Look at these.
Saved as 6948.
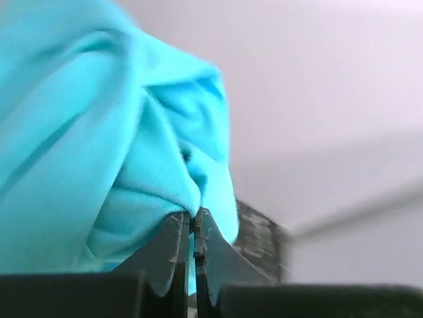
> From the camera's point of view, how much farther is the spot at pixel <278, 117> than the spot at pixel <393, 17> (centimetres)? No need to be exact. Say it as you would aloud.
Eighteen centimetres
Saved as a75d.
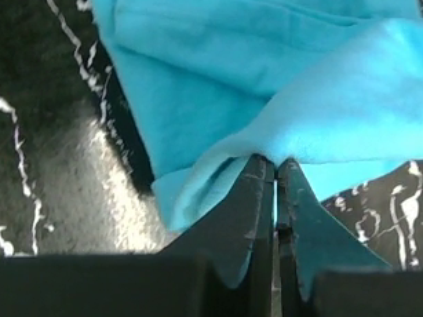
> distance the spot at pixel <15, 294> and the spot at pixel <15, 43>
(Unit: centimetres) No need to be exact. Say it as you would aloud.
Twenty-six centimetres
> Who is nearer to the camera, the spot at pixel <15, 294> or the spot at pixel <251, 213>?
The spot at pixel <15, 294>
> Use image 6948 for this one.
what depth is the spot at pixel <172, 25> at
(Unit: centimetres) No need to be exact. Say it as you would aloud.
Sixty-one centimetres
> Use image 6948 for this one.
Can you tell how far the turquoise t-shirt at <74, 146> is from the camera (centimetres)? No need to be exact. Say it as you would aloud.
Twelve centimetres
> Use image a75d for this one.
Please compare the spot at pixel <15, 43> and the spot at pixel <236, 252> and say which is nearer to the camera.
The spot at pixel <236, 252>
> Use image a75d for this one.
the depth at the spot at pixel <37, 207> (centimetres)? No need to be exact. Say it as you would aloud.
Twenty-nine centimetres
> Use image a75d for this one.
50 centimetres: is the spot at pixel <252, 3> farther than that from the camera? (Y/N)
N
